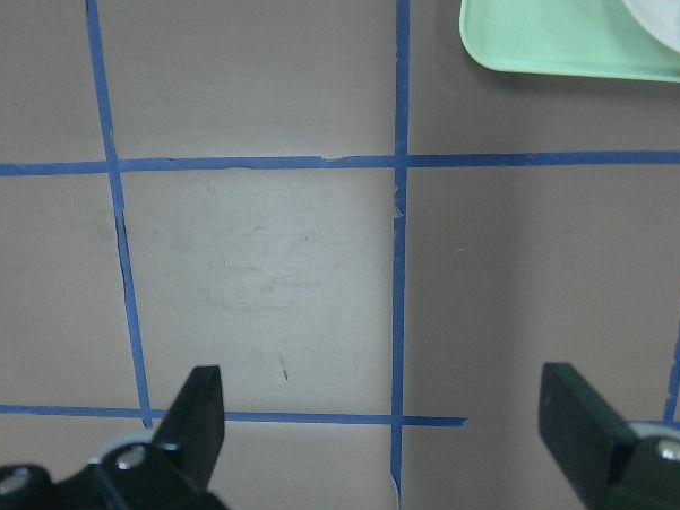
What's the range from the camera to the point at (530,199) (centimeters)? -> 42.0 centimeters
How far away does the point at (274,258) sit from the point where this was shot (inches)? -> 17.6 inches
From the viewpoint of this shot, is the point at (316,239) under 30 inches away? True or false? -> True
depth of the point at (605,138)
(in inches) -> 15.9 inches
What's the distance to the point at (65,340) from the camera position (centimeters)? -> 48.7 centimeters
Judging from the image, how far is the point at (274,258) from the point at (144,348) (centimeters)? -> 15.2 centimeters
